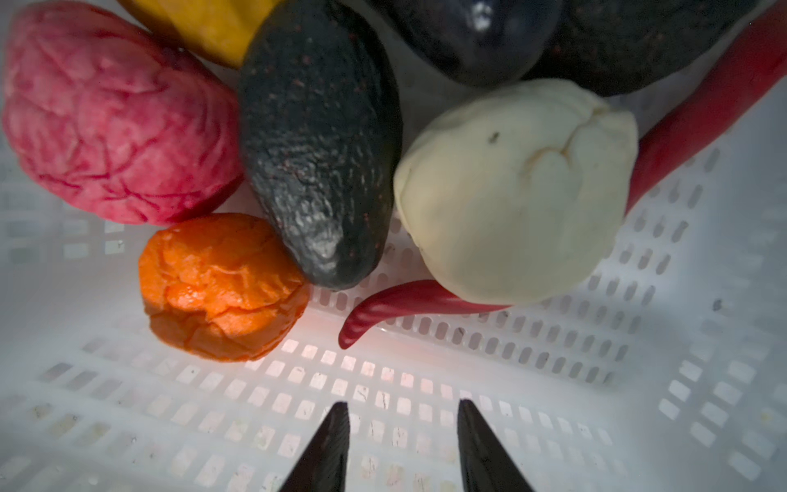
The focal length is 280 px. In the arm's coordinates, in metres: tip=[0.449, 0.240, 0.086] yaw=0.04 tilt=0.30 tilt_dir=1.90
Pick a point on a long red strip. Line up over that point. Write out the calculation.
Long red strip: pixel (400, 306)
Going straight down, the gripper lands at: (407, 327)
Gap right in the picture ≈ -0.002 m
Gap up in the picture ≈ 0.017 m
Picture right, in the arm's axes = (cos(yaw), sin(yaw)) = (cos(0.04), sin(0.04)) = (0.999, 0.040)
Picture up, in the arm's axes = (-sin(yaw), cos(yaw)) = (-0.040, 0.999)
Move = gap right * picture right + gap up * picture up = -0.002 * (0.999, 0.040) + 0.017 * (-0.040, 0.999) = (-0.003, 0.017) m
Goal = tip + move = (0.449, 0.240) + (-0.003, 0.017) = (0.446, 0.257) m
Distance to move = sqrt((-0.003)^2 + 0.017^2) = 0.017 m
Already lined up (within 0.02 m)? 0.017 < 0.02, so yes
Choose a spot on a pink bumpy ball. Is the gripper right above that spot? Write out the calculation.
Pink bumpy ball: pixel (115, 115)
Going straight down, the gripper lands at: (407, 327)
Gap right in the picture ≈ -0.085 m
Gap up in the picture ≈ 0.091 m
Picture right, in the arm's axes = (cos(yaw), sin(yaw)) = (cos(0.04), sin(0.04)) = (0.999, 0.040)
Picture up, in the arm's axes = (-sin(yaw), cos(yaw)) = (-0.040, 0.999)
Move = gap right * picture right + gap up * picture up = -0.085 * (0.999, 0.040) + 0.091 * (-0.040, 0.999) = (-0.089, 0.088) m
Goal = tip + move = (0.449, 0.240) + (-0.089, 0.088) = (0.360, 0.328) m
Distance to move = sqrt((-0.089)^2 + 0.088^2) = 0.125 m
Lined up (within 0.02 m)? 0.125 >= 0.02, so no
